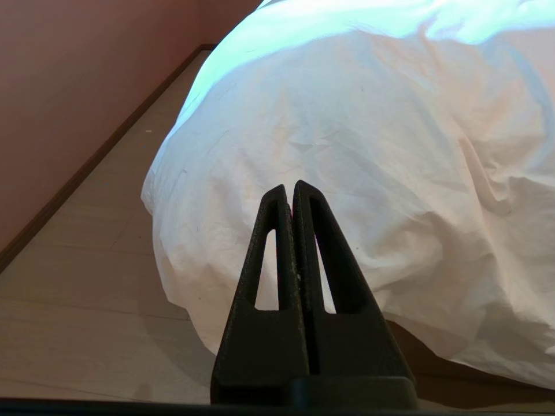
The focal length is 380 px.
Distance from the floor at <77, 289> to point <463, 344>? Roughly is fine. 84 cm
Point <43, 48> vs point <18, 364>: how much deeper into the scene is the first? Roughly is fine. 29 cm
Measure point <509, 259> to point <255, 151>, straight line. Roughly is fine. 30 cm
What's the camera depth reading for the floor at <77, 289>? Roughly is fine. 89 cm
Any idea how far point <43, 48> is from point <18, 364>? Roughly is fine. 84 cm
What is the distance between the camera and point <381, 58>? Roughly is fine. 44 cm
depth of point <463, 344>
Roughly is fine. 43 cm
